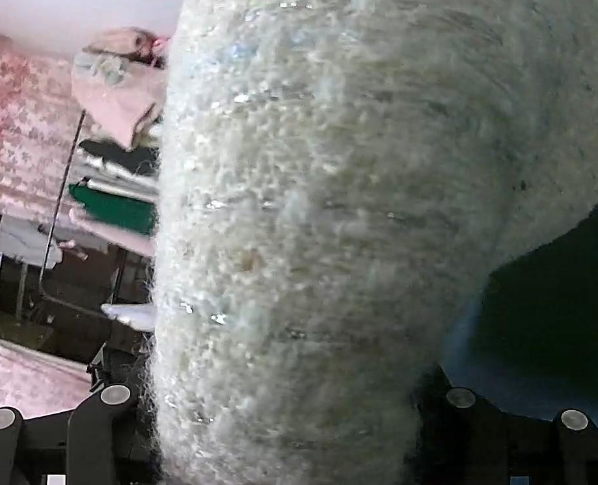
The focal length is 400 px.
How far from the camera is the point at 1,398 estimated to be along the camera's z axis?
6.371 ft

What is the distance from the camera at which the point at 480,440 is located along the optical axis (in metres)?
0.07

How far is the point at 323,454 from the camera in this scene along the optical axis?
6.6cm

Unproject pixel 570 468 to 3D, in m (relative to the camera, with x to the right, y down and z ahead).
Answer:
(0.054, 0.047, 0.057)

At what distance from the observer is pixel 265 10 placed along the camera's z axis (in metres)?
0.06

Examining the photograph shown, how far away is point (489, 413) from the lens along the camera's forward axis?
0.08 meters

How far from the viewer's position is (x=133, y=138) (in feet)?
5.51

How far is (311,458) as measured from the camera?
6.6cm

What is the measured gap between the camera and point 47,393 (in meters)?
2.06

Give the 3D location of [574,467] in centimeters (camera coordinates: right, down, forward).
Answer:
(5.5, 4.7, 5.7)

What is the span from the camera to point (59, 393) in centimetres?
209.2
